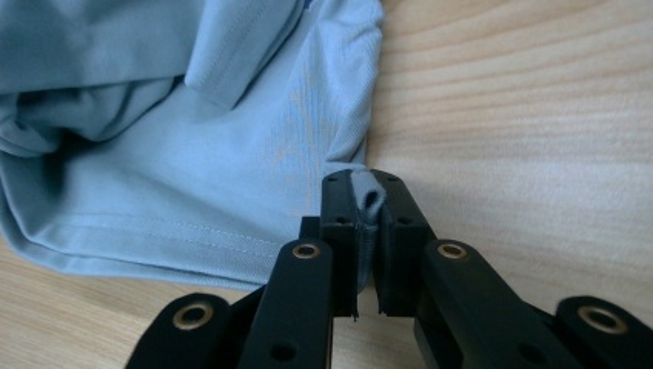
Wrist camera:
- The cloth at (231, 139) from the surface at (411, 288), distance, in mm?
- 102 millimeters
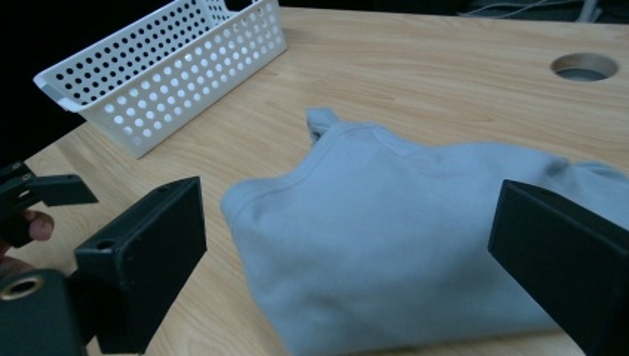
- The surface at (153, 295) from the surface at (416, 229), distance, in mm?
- 125 millimeters
